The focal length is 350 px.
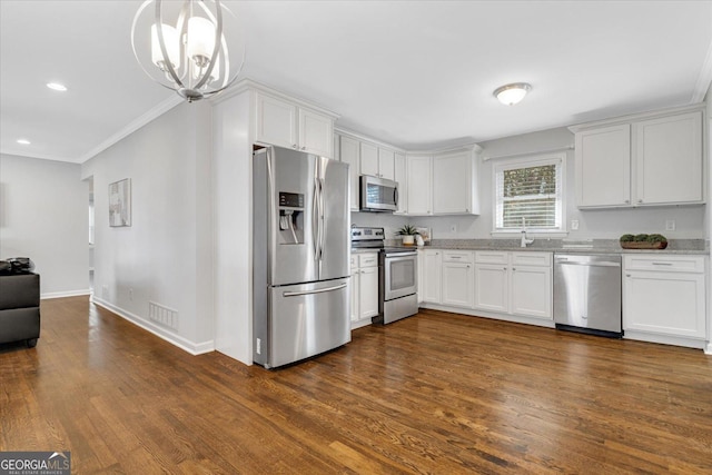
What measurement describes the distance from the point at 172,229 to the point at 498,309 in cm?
399

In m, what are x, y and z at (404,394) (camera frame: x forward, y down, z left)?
(2.44, 1.09, -0.34)

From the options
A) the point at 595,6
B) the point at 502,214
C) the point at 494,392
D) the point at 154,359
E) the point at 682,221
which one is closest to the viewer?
the point at 595,6

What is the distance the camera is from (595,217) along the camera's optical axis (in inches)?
169

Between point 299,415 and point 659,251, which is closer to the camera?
point 299,415

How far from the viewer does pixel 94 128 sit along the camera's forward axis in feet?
14.6

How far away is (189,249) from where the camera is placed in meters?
3.31

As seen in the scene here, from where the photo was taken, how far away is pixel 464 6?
2076 millimetres

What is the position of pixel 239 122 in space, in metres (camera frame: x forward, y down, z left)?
(3.09, -1.02, 1.03)

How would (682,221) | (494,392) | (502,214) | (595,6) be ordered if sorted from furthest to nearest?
(502,214) → (682,221) → (494,392) → (595,6)

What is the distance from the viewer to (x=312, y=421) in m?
2.09

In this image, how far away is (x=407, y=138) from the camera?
16.1 feet

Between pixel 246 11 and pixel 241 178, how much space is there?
133cm

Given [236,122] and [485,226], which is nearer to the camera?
[236,122]

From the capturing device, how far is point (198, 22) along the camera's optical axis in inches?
59.1

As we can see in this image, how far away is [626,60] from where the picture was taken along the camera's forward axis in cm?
273

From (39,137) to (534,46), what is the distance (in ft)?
20.3

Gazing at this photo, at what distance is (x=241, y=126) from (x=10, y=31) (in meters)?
1.53

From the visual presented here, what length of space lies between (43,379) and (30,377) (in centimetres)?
14

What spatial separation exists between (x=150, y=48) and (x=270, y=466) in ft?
6.89

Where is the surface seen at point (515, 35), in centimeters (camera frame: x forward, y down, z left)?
(238, -138, -109)

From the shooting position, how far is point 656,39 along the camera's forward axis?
2.43 m
